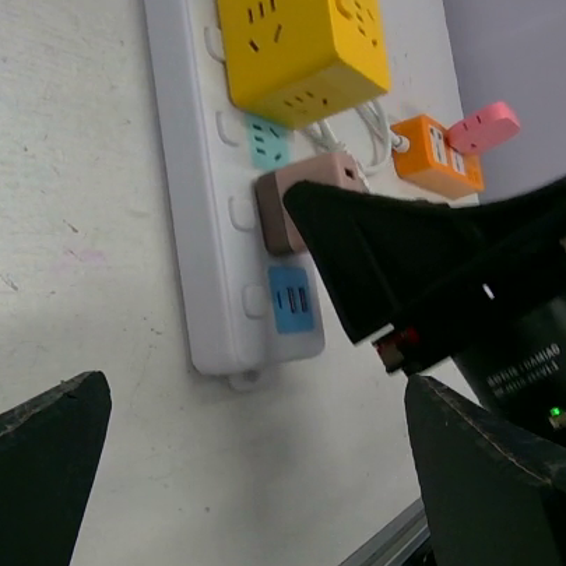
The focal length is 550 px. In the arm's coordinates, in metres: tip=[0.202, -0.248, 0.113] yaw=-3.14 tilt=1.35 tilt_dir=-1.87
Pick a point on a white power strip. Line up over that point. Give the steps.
White power strip: at (175, 168)
Spot straight below the gripper: (52, 416)
Gap right in the image ≈ 0.031 m
Gap up in the image ≈ 0.116 m
Image right, in the arm's axes = (cos(yaw), sin(yaw)) = (cos(-3.14), sin(-3.14)) = (-1.000, -0.002)
Image up, in the arm's axes = (-sin(yaw), cos(yaw)) = (0.002, -1.000)
Move = gap right × image right + gap up × image up = 0.031 × (-1.000, -0.002) + 0.116 × (0.002, -1.000) = (-0.031, -0.116) m
Goal = tip + move = (0.202, -0.248) + (-0.031, -0.116) = (0.171, -0.364) m
Length of the move = √((-0.031)² + (-0.116)²) = 0.120 m
Lined up to begin with (within 0.02 m)? 0.120 ≥ 0.02, so no
